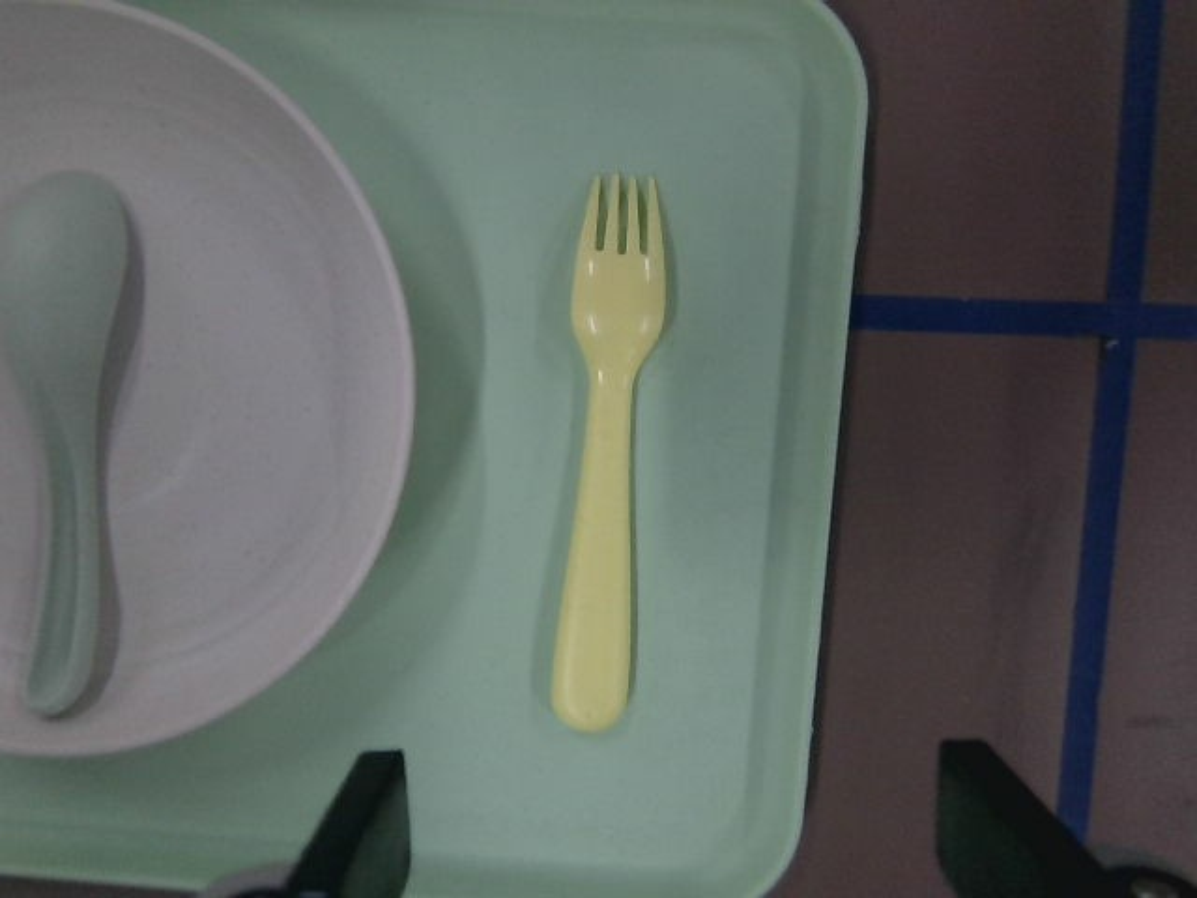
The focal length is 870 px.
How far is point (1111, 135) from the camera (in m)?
0.244
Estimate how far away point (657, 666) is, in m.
0.252
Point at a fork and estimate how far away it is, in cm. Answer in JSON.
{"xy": [618, 317], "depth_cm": 24.2}
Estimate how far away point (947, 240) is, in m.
0.246
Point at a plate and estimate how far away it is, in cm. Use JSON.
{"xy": [259, 438], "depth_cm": 24.9}
